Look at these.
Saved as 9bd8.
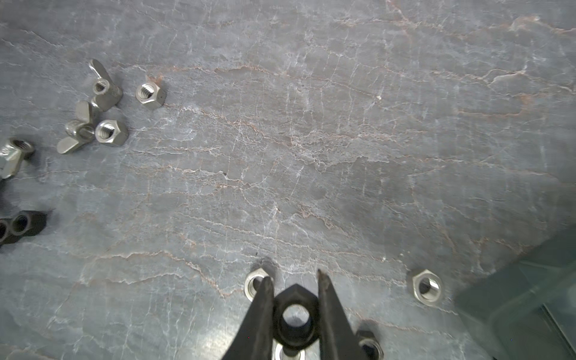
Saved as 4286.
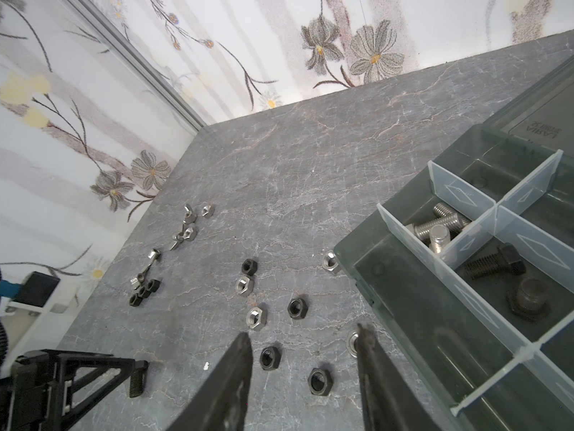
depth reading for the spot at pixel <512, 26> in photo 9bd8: 218 millimetres
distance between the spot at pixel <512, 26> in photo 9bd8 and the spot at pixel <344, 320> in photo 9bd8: 328 millimetres
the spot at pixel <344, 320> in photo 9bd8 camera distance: 71 millimetres
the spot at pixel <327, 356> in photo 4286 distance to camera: 256 millimetres
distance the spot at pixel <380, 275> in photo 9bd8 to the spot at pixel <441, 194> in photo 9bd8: 89 millimetres
